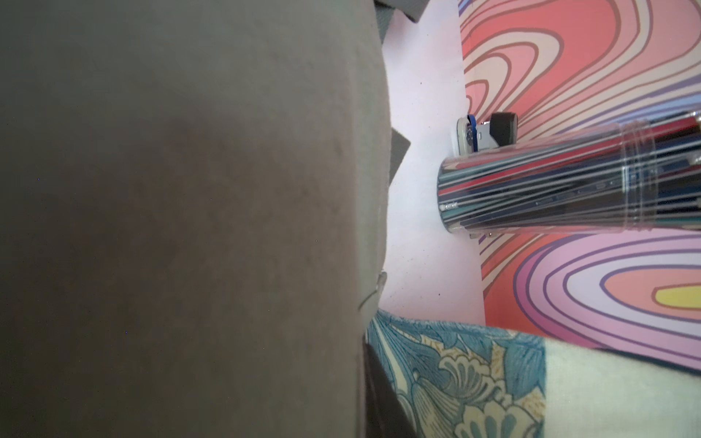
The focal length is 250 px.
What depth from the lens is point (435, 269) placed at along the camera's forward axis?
26.0 centimetres

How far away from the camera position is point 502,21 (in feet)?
1.11

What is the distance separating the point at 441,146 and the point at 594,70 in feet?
0.68

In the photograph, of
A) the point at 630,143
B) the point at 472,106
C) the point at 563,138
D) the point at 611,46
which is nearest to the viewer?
the point at 630,143

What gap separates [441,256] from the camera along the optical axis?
27.3cm

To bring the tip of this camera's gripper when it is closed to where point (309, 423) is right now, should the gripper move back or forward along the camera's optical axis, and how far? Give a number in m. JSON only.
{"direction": "back", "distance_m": 0.022}

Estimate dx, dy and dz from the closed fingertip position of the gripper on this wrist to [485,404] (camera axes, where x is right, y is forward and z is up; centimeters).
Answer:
(6.4, 1.3, -2.6)

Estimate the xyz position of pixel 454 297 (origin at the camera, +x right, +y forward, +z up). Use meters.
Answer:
(0.138, 0.293, -0.087)

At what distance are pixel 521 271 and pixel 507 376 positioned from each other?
1.086 ft

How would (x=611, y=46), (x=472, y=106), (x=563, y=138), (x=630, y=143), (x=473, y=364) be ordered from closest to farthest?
(x=473, y=364)
(x=630, y=143)
(x=563, y=138)
(x=611, y=46)
(x=472, y=106)

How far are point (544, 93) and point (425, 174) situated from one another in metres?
0.23

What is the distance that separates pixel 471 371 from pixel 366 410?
70 mm

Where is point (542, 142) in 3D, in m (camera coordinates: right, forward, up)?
(0.184, 0.221, 0.064)

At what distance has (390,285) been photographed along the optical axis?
19.9 cm

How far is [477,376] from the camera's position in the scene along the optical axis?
0.381 feet

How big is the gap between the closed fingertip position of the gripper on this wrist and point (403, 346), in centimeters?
6.4

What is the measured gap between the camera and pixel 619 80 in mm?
281

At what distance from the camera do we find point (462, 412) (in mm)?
111

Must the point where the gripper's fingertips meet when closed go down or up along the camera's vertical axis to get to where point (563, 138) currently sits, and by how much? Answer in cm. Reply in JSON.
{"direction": "up", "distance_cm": 11.5}

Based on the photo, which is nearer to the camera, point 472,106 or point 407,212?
point 407,212

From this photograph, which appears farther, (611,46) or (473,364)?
(611,46)

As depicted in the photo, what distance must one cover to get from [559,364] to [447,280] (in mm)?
183

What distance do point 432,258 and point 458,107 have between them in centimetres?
20.0

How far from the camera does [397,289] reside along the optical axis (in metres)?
0.21

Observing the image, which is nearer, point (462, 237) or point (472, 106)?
point (462, 237)

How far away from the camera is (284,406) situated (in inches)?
2.84

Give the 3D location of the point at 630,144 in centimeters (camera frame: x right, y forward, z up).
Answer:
(20.9, 17.6, 5.0)
